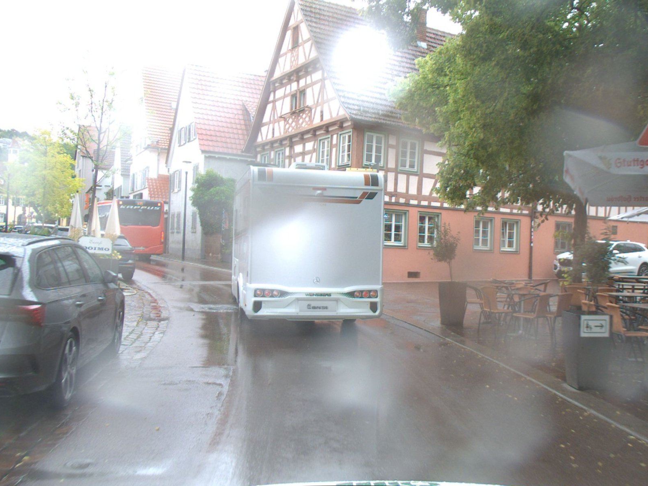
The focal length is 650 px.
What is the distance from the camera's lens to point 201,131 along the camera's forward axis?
37.8 metres

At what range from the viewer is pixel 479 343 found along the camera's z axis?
9.65m

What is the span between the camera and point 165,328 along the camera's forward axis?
11.3 m

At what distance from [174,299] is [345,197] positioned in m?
7.24

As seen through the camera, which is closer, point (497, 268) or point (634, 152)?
point (634, 152)

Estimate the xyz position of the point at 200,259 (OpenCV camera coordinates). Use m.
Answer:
(-6.57, 0.86, 35.27)

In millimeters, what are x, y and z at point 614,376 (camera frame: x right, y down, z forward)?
(3226, 1416, 7132)

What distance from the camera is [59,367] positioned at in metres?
5.17

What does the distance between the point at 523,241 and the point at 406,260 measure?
6.00 meters

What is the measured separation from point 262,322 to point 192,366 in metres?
2.35

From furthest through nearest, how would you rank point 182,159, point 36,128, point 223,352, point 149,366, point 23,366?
point 182,159, point 36,128, point 223,352, point 149,366, point 23,366

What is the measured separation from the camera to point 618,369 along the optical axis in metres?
7.71

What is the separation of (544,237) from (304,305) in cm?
1958

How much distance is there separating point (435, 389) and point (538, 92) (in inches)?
246

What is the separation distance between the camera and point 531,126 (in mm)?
12274

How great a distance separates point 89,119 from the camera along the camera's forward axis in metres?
18.6

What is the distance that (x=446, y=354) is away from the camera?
8890mm

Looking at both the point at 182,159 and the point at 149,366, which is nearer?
the point at 149,366

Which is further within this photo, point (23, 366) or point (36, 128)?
point (36, 128)

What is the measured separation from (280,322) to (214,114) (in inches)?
1202

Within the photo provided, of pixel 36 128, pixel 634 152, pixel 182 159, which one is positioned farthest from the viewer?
pixel 182 159

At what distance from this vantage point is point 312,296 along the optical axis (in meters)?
10.2

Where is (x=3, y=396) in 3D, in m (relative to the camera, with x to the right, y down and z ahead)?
(-2.38, 1.09, 4.99)
